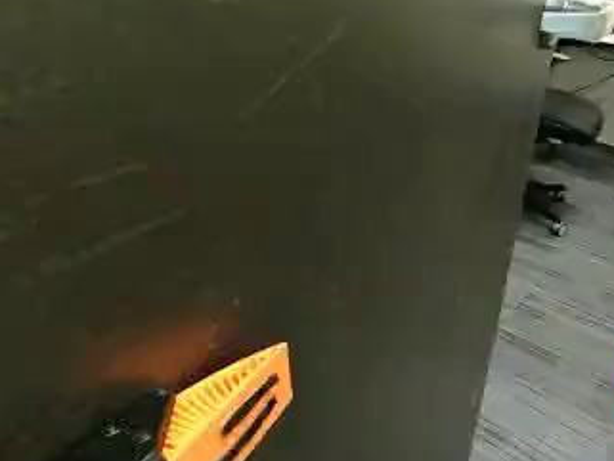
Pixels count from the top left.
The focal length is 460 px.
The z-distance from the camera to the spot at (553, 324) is 1.414 metres.
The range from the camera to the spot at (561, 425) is 1.083 metres.
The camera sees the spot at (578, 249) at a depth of 1.774 metres.
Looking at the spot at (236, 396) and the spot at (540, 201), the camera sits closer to the spot at (236, 396).
